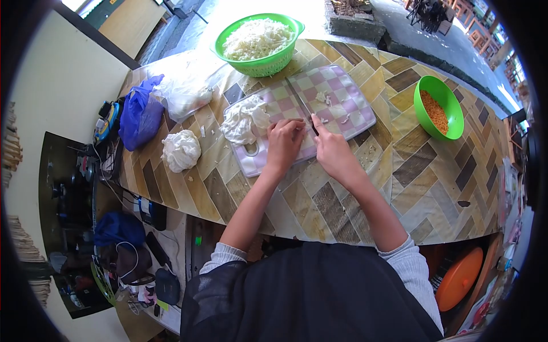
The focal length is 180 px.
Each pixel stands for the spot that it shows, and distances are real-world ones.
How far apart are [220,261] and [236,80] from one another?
47.5cm

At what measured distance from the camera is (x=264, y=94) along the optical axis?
0.434m

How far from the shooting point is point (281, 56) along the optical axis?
1.177 feet

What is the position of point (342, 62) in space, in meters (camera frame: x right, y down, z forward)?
(0.211, -0.311, 0.428)

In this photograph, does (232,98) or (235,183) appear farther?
(232,98)

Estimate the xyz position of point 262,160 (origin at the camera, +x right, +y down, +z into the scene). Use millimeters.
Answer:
(-22, -13, 405)

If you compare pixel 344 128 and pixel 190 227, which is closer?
pixel 344 128

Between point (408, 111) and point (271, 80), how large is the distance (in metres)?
0.406

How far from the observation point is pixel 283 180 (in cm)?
40.2

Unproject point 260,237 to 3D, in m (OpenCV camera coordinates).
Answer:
(-0.027, 0.167, 0.389)

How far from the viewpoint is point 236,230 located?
0.319 m

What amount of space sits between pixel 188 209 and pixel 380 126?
0.555 meters

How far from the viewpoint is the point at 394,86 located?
0.391 m

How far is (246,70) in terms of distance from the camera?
1.280ft

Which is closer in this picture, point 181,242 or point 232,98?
point 232,98

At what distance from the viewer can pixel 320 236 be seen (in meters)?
0.364

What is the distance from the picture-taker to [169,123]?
0.501 meters

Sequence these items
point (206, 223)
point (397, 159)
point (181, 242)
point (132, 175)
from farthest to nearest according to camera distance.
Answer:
point (206, 223) → point (181, 242) → point (132, 175) → point (397, 159)

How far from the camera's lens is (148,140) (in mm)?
490

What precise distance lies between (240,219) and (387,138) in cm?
39.9

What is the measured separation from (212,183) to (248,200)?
0.458ft

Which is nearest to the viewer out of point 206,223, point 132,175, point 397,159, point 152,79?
point 397,159

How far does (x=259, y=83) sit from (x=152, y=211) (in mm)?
628
